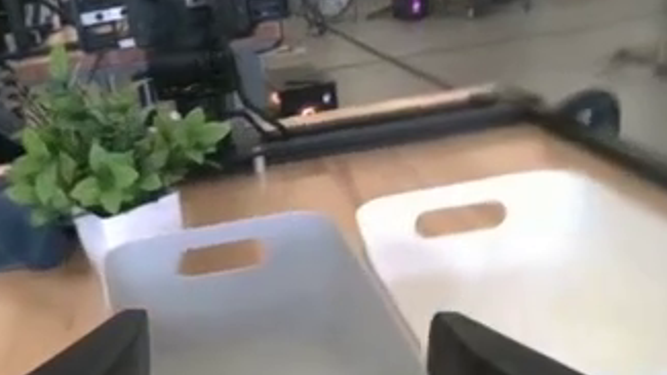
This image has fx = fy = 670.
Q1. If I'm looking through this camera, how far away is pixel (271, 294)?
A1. 41.9 centimeters

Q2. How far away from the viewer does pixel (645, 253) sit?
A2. 37.1 centimeters

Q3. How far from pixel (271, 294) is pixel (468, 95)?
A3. 53.7 centimeters

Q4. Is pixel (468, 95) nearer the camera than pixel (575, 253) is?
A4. no

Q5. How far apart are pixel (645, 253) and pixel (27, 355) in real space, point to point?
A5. 38.7 centimeters

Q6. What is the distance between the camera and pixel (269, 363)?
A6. 40.1 centimeters

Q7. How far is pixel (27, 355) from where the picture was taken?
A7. 43.4 centimeters

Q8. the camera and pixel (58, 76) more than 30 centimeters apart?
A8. yes

